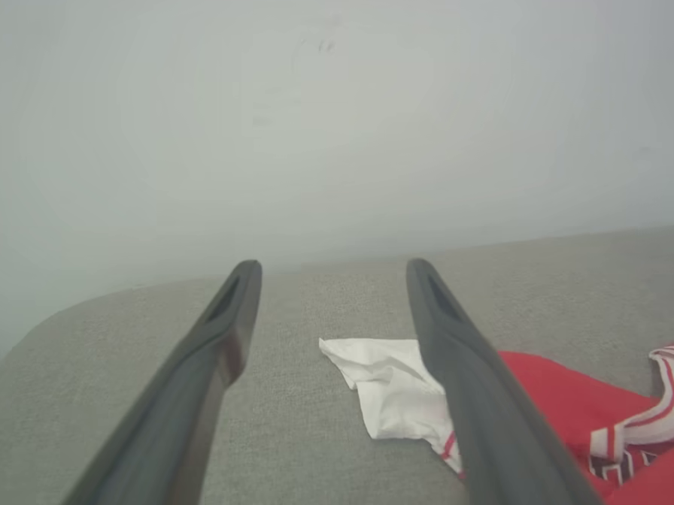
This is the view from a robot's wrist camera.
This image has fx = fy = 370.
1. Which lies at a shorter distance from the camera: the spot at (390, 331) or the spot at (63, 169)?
spot at (390, 331)
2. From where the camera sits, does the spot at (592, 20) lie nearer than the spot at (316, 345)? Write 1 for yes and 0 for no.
0
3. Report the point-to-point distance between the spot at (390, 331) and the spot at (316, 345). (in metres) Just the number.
0.069
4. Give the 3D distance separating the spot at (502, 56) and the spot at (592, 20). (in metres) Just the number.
0.142
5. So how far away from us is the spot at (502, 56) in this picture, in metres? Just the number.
0.512
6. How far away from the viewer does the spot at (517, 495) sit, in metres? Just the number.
0.051
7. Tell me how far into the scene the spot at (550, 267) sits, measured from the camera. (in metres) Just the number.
0.415
